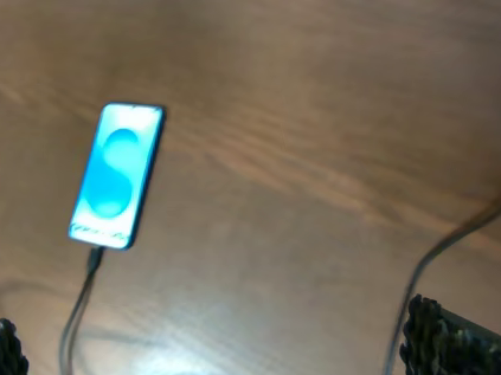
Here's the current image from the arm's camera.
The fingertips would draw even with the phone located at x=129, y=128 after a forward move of 14 in.
